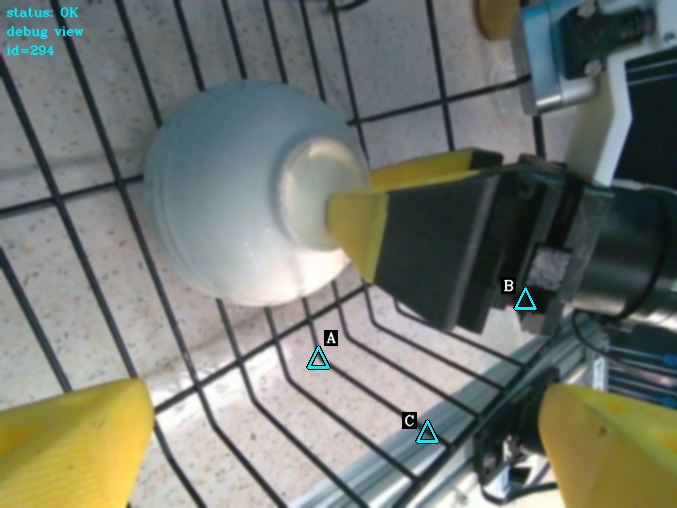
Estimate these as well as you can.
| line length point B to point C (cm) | 9.5 |
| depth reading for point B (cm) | 16.1 |
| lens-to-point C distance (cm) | 21.3 |
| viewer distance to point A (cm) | 28.7 |
